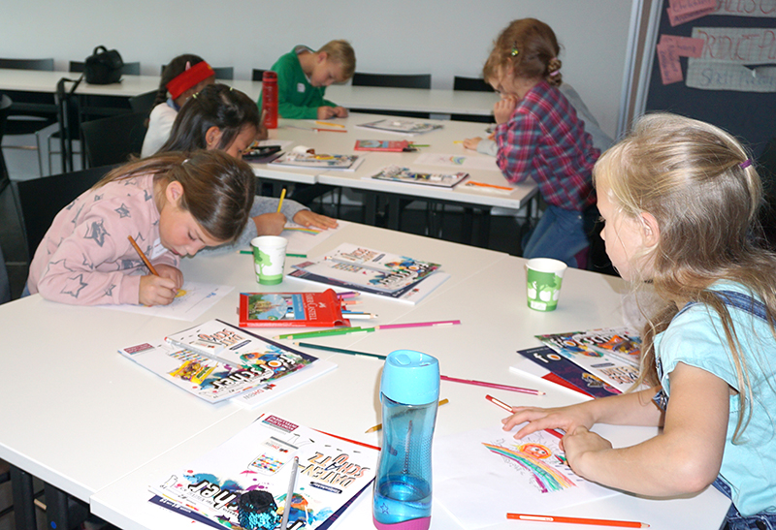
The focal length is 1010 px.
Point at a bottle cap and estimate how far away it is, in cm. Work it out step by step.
Pixel: (410, 378)
Edge pixels: (383, 368), (438, 388)
Apparent size = sqrt((438 - 383)^2 + (388 - 368)^2) = 59 px
Real size ≈ 6.5 cm
Distance = focal length * real size / apparent size = 1010 * 6.5 / 59 = 111.3 cm
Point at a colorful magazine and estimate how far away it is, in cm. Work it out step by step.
Pixel: (227, 366)
Edge pixels: (118, 351), (336, 366)
Apparent size = sqrt((336 - 118)^2 + (366 - 351)^2) = 219 px
Real size ≈ 31.2 cm
Distance = focal length * real size / apparent size = 1010 * 31.2 / 219 = 143.9 cm
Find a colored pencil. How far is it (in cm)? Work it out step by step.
Pixel: (492, 385)
Edge pixels: (439, 377), (543, 393)
Apparent size = sqrt((543 - 439)^2 + (393 - 377)^2) = 105 px
Real size ≈ 14.9 cm
Distance = focal length * real size / apparent size = 1010 * 14.9 / 105 = 143.3 cm
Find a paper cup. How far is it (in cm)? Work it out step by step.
Pixel: (544, 283)
Edge pixels: (541, 310), (546, 258)
Apparent size = sqrt((546 - 541)^2 + (310 - 258)^2) = 52 px
Real size ≈ 8.8 cm
Distance = focal length * real size / apparent size = 1010 * 8.8 / 52 = 170.9 cm
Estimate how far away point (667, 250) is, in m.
1.267
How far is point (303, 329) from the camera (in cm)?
157.7
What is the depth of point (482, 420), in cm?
135.4
